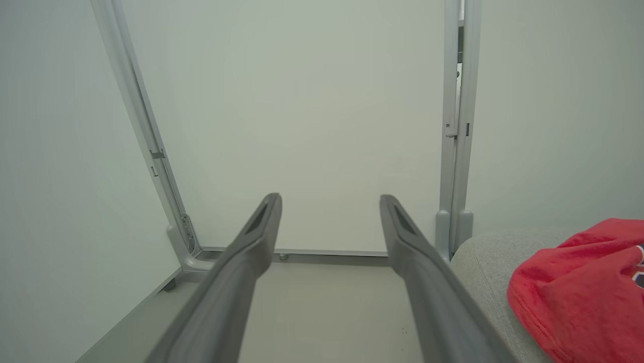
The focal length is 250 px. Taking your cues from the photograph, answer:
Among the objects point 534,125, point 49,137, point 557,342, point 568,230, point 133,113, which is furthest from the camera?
point 133,113

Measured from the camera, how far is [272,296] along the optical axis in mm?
820

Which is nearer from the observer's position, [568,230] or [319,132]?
[568,230]

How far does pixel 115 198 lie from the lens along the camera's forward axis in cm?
68.2

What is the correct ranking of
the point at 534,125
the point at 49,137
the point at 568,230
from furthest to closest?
the point at 534,125 → the point at 49,137 → the point at 568,230

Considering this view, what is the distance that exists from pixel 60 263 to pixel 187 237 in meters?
0.430

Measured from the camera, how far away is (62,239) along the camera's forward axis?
0.555m

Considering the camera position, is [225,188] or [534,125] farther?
[225,188]

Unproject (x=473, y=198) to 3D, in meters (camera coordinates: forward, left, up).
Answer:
(0.714, -0.441, -0.051)

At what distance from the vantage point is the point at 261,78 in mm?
725

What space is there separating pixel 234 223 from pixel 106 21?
733 mm

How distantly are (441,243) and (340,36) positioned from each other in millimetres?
671

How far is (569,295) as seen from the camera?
22.6cm

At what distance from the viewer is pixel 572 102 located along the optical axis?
578mm

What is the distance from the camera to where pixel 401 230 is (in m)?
0.089

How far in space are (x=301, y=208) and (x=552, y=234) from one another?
0.643 meters

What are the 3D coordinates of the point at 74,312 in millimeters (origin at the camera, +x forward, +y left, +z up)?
(568, 608, -321)

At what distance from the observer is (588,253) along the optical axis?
255 millimetres

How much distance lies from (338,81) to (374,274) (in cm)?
63.6

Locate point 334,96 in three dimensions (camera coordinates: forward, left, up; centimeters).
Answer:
(70.0, -3.6, 24.3)

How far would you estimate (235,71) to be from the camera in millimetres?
734

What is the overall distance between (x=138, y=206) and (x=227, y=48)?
555 millimetres

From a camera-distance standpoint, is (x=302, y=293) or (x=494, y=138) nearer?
(x=494, y=138)
